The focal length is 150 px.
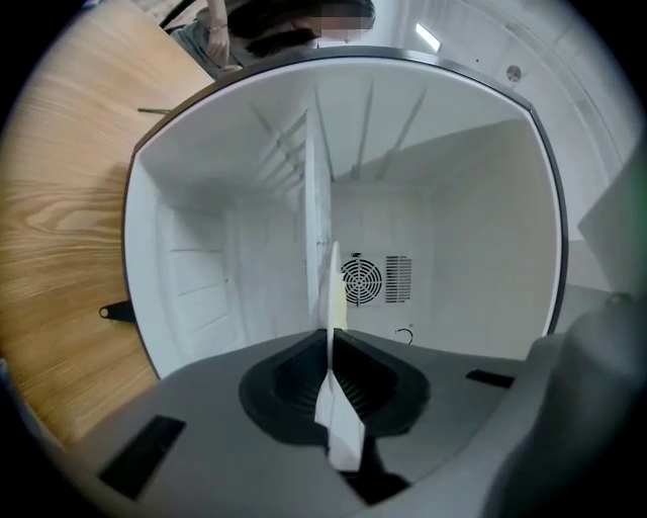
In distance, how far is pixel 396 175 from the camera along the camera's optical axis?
19.5cm

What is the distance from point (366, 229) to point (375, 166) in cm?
10.0

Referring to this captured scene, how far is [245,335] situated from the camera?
296 mm

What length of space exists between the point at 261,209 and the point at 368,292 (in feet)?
0.793

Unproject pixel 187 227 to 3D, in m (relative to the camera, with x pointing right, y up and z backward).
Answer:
(-0.204, 0.044, -0.179)

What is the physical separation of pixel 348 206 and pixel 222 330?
322mm

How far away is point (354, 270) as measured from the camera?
0.817 feet

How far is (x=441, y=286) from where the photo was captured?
0.700 feet

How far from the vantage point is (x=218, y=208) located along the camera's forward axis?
23.2cm

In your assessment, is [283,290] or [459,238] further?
[283,290]

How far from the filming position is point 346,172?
198mm

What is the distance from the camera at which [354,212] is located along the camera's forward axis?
245 mm

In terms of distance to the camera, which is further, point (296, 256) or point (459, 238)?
point (296, 256)

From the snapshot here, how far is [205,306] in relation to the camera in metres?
0.210

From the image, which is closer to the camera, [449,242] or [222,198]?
[449,242]

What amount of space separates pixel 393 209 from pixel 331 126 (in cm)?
17.1

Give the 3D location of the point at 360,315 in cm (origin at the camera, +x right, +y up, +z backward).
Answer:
(6.3, -10.5, -26.1)
